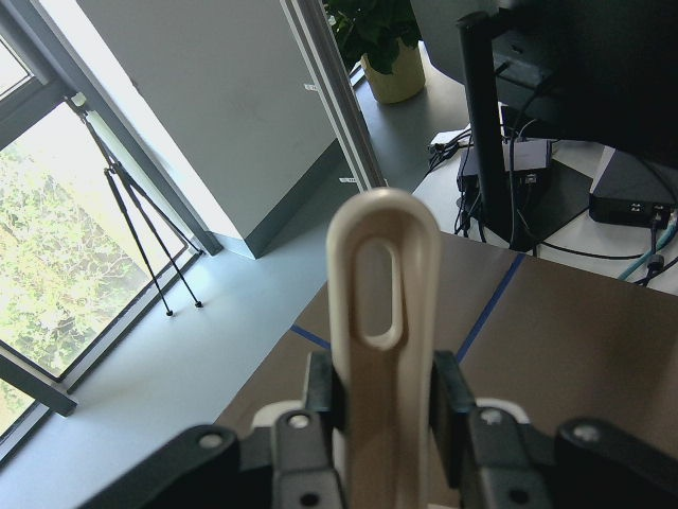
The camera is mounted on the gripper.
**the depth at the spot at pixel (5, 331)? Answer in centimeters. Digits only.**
181.6

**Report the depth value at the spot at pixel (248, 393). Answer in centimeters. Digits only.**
65.8

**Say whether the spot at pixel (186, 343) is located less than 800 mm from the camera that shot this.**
No.

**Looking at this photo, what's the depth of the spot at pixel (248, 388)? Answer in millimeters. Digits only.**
664

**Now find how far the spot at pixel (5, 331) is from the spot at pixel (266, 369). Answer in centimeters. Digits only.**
162.4

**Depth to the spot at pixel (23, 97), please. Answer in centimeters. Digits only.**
162.4

